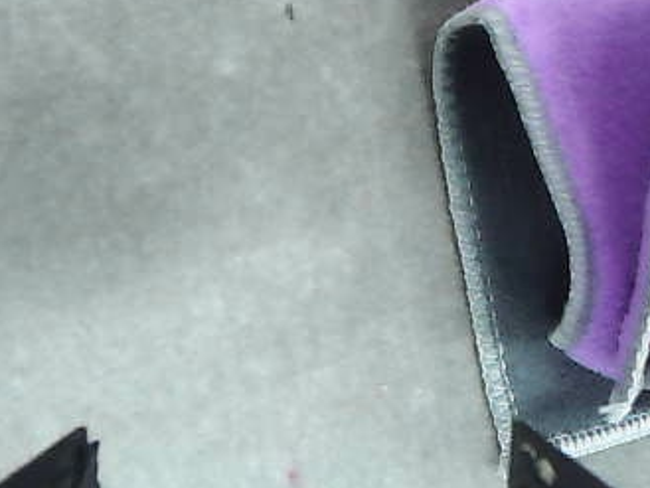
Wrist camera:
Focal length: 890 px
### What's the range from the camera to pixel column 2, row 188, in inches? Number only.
7.7

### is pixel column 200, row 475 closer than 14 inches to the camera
yes

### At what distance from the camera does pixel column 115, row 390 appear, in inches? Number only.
8.1

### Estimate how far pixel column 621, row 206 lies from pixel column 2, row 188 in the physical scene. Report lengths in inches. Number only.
5.6

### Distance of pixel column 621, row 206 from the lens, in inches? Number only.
8.4

